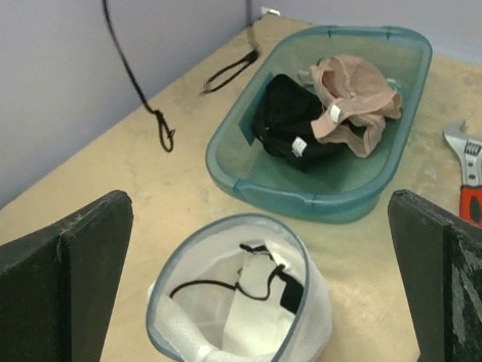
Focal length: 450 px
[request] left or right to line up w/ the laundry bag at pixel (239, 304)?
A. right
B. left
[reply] B. left
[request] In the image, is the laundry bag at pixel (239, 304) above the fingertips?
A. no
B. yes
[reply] A. no
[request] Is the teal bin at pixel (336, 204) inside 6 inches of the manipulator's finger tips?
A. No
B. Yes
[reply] A. No
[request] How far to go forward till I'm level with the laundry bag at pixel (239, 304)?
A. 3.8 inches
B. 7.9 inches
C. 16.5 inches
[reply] A. 3.8 inches
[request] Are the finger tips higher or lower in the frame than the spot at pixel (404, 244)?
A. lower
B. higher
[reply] B. higher
